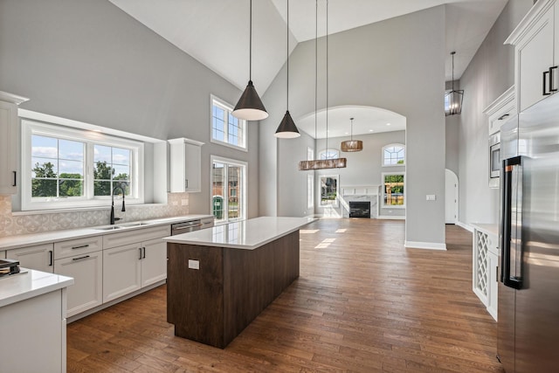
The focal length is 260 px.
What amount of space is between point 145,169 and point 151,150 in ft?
1.20

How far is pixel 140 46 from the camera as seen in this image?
4.04 meters

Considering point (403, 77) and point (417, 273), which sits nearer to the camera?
point (417, 273)

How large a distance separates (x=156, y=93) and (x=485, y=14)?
24.5 ft

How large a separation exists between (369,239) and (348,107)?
139 inches

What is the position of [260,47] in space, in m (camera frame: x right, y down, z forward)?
(-0.45, -3.31, 6.17)

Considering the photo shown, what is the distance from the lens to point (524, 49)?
2.33 m

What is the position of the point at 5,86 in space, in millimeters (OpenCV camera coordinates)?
(-2749, -1008, 2600)

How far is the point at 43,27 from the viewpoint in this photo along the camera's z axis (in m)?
2.88

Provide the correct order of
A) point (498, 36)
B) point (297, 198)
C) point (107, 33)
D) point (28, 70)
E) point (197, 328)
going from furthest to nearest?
point (297, 198)
point (498, 36)
point (107, 33)
point (28, 70)
point (197, 328)

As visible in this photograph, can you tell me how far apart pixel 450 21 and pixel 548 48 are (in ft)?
18.3

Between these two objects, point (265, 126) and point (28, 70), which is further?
point (265, 126)

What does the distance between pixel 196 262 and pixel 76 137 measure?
2617 millimetres

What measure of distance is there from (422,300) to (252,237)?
7.51ft

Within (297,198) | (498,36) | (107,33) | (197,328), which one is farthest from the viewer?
(297,198)

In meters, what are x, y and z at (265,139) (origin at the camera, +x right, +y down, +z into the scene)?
(-0.39, -1.37, 7.52)

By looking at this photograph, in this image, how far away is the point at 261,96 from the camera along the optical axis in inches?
295

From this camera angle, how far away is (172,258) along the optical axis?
7.77 feet

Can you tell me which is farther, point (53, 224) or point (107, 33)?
point (107, 33)

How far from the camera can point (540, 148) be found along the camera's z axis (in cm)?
142

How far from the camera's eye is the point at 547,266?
135 centimetres

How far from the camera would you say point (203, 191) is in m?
5.47

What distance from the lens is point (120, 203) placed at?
3.87 metres
